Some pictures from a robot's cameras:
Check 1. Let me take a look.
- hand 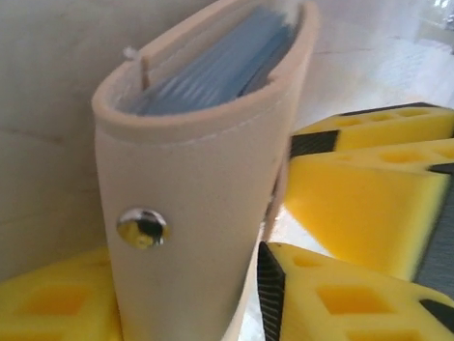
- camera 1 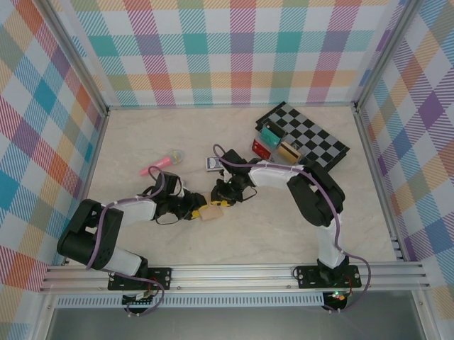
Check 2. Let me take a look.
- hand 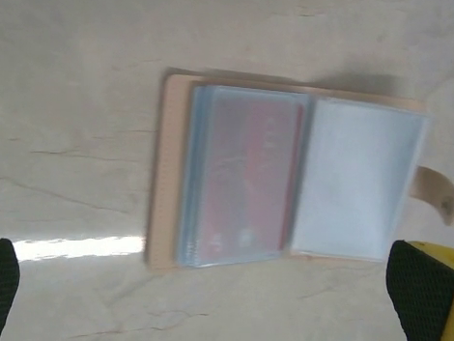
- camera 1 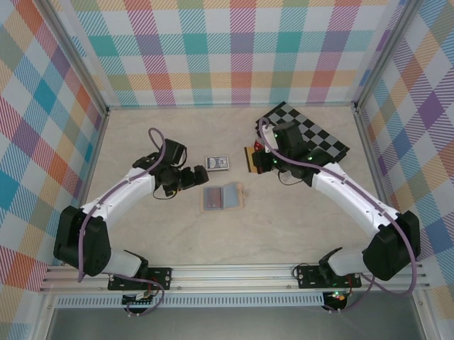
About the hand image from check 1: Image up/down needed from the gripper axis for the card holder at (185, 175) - Up.
